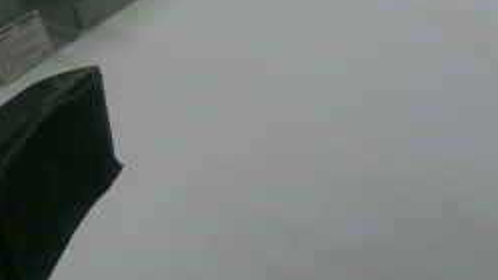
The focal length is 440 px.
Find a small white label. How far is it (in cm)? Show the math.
Position in the image: (17, 45)
Edge pixels: (8, 24), (29, 67)
Size in the image = √((29 − 8)² + (67 − 24)²) = 48 px
Physical size ≈ 2.8 cm
Distance = focal length × physical size / size in the image = 440 × 2.8 / 48 = 25.7 cm
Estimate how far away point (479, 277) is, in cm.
14.9
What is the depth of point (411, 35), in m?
0.268
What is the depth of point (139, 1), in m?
0.319
